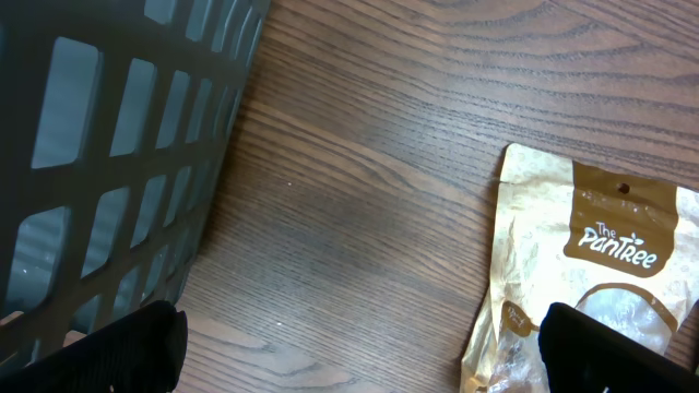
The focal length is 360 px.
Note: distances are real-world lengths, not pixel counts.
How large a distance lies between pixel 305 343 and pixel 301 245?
77mm

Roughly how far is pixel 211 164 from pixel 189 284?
0.102 meters

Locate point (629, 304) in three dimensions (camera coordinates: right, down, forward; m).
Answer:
(0.183, 0.070, 0.230)

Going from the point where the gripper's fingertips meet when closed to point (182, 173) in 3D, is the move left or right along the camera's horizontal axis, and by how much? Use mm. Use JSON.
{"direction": "left", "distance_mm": 81}

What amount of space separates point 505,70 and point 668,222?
5.58 inches

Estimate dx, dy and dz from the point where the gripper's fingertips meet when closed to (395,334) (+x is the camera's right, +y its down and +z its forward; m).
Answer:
(0.034, 0.067, 0.165)

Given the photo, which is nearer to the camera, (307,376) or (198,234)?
(198,234)

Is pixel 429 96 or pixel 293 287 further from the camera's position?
pixel 293 287

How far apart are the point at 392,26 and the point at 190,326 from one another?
0.258m

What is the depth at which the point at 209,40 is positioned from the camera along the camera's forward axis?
15.6 centimetres

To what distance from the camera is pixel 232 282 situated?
259 mm

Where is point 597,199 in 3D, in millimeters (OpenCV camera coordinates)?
(158, 1, 224)

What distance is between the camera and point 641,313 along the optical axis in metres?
0.230

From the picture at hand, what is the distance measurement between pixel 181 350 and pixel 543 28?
0.252 metres

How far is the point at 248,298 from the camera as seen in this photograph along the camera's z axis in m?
0.261

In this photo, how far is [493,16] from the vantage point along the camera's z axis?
21.7cm

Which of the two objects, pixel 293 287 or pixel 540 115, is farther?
pixel 293 287

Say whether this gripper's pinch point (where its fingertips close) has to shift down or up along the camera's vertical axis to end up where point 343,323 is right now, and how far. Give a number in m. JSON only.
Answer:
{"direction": "down", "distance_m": 0.059}

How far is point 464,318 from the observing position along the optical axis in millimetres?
255

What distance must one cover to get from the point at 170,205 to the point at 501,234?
0.202 meters

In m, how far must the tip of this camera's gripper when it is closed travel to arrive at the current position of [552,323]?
0.052

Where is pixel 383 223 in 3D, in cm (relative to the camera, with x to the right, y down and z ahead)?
(2.3, 1.8, 24.5)

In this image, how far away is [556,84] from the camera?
0.731 ft

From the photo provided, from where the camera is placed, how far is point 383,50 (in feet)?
0.735

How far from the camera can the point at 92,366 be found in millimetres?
65
